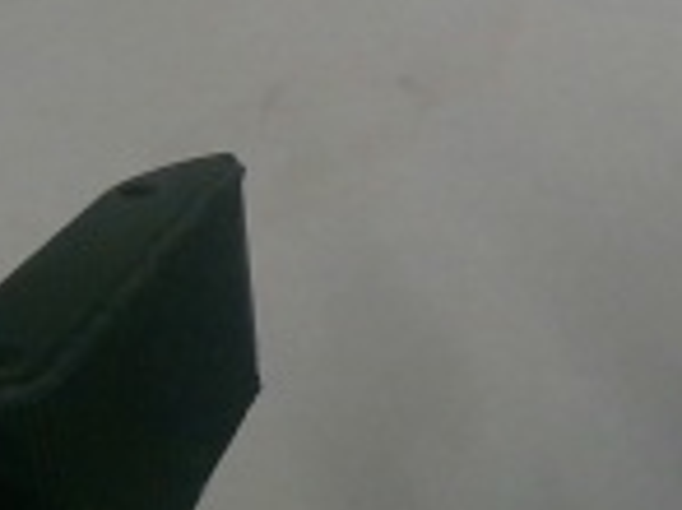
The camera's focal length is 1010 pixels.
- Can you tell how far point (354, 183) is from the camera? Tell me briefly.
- About 16.0 cm from the camera.
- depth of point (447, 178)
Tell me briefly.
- Roughly 15.7 cm from the viewpoint.
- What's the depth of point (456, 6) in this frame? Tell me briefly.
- Somewhere near 17.7 cm.
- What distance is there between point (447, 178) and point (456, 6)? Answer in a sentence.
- They're about 3.8 cm apart.
